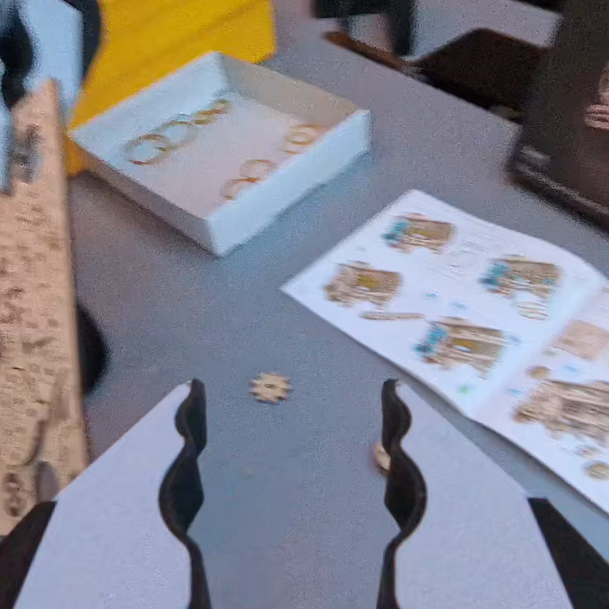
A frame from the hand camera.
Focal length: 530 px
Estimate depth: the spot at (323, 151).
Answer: 44.3 cm.
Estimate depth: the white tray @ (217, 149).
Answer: 51.0 cm.
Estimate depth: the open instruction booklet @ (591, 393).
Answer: 28.5 cm.
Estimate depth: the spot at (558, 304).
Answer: 33.5 cm.
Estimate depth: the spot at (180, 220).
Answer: 41.6 cm.
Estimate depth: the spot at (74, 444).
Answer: 18.9 cm.
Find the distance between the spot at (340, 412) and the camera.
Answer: 30.0 cm.
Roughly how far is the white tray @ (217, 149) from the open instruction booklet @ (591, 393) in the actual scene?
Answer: 36.9 cm.
